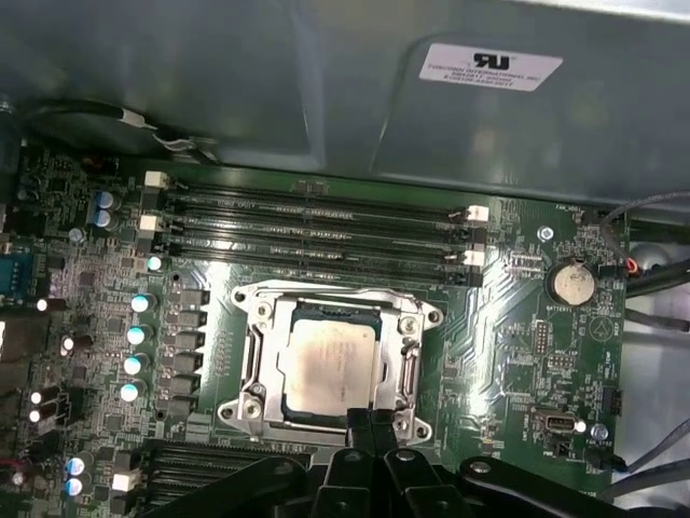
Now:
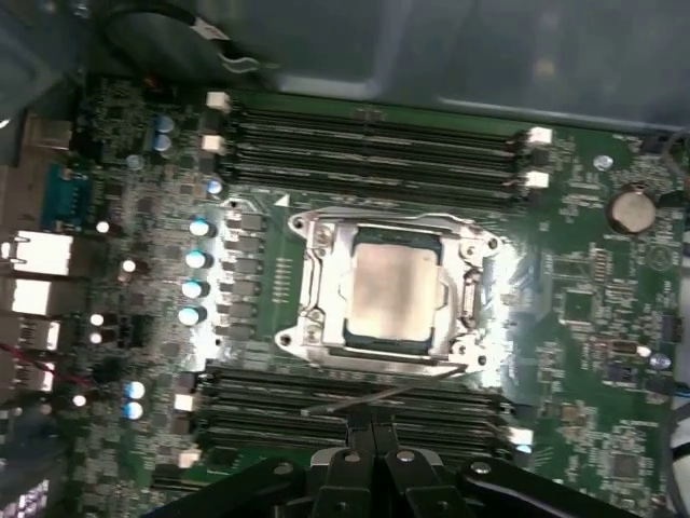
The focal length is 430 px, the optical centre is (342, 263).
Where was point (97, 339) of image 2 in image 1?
[36, 417]
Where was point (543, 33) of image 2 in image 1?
[463, 136]
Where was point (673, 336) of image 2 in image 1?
[612, 407]
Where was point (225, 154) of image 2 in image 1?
[165, 230]
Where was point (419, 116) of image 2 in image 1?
[361, 188]
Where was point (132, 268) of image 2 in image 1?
[70, 346]
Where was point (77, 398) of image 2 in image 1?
[15, 477]
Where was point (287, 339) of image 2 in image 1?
[228, 412]
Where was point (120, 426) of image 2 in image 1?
[62, 500]
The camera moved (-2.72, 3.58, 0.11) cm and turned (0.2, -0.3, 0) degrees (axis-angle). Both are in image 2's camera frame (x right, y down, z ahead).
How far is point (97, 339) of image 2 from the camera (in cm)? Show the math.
Match in image 1: (36, 417)
Lens distortion: small
Corrected for the turn = (36, 417) rotated by (-0.2, 0.3, 0) degrees = (39, 418)
Shift in y = 418 - 339 = 79 px
Pixels from centre = 418 - 263 = 155 px
Depth = (focal length × move down - pixels from centre × move ahead) / shift = (430 × 3.58 - 155 × 0.11) / 79 = (1539.4 - 17.05) / 79 = 1522.35 / 79 = 19.3 cm
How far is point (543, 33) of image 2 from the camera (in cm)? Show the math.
Match in image 1: (463, 136)
Lens distortion: small
Corrected for the turn = (463, 136) rotated by (-0.2, 0.3, 0) degrees = (465, 137)
Shift in y = 137 - 33 = 104 px
Pixels from centre = 137 - 263 = -126 px
Depth = (focal length × move down - pixels from centre × move ahead) / shift = (430 × 3.58 - (-126) × 0.11) / 104 = (1539.4 - (-13.86)) / 104 = 1553.26 / 104 = 14.9 cm
